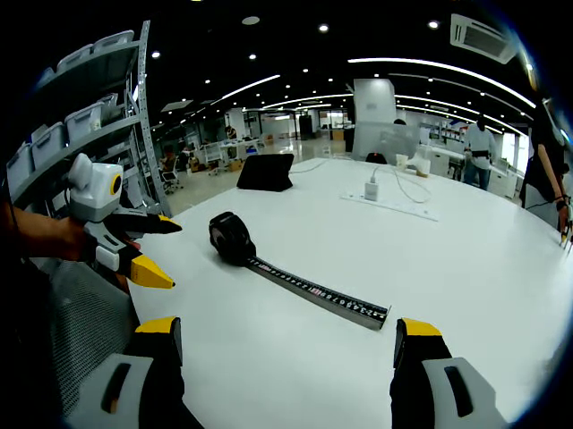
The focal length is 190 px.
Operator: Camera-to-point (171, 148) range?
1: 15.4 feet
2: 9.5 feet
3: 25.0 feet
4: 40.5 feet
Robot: 1
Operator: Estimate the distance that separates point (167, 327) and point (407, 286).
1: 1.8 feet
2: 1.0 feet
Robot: 2
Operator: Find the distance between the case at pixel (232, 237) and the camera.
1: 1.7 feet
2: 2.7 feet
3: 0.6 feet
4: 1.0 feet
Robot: 4
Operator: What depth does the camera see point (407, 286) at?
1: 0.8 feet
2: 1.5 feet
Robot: 1
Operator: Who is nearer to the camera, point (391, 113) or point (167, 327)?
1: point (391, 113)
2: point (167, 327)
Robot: 2
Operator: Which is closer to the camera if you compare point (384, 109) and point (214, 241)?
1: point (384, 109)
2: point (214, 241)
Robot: 2
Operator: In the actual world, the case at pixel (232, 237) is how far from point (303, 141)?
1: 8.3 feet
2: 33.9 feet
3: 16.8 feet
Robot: 3
